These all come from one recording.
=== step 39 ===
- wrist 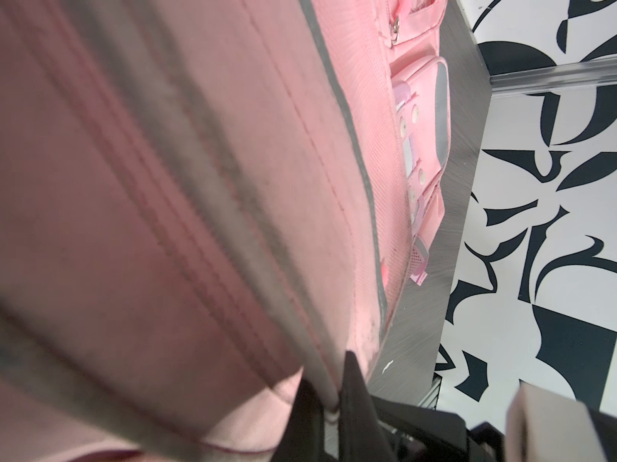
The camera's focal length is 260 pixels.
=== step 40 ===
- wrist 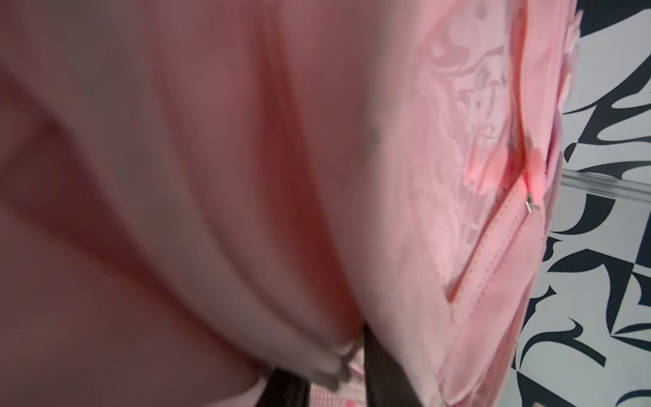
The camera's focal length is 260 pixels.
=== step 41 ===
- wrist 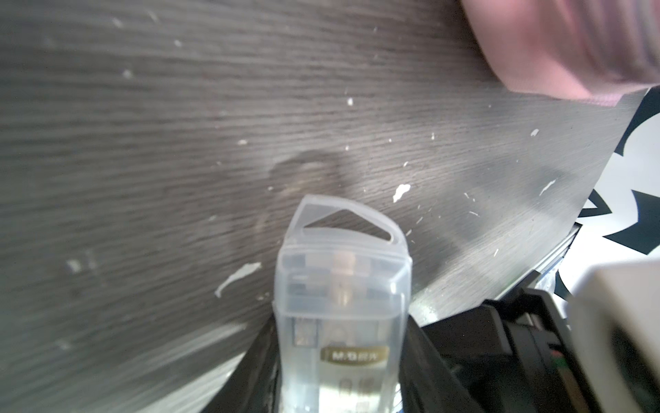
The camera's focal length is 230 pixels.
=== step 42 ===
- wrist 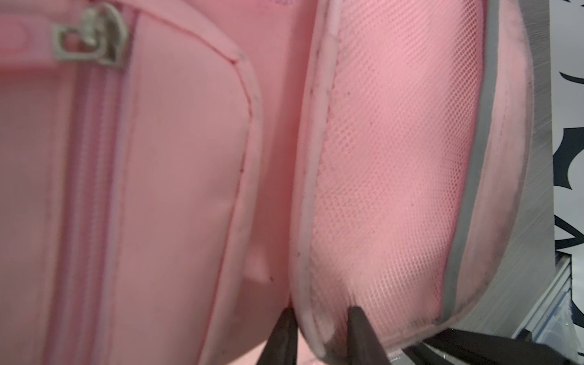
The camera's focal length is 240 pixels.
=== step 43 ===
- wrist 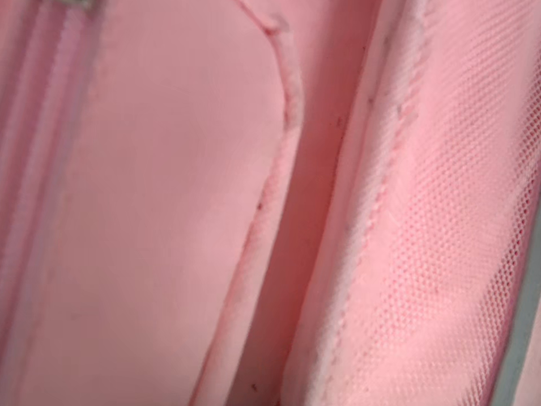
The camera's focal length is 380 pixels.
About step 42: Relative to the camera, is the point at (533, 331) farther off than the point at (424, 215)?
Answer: Yep
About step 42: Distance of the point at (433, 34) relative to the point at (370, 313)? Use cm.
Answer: Roughly 12.0 centimetres
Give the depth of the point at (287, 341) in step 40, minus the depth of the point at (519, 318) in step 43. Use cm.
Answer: -4.3 centimetres
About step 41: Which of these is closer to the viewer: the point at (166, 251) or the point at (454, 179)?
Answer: The point at (166, 251)
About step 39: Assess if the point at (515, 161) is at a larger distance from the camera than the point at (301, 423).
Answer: Yep
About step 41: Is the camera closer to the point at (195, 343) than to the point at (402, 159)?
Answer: Yep
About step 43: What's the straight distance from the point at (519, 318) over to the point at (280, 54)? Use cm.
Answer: Roughly 11.3 centimetres
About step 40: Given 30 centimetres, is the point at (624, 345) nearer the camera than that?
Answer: Nope
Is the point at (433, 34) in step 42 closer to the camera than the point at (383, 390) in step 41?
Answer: Nope
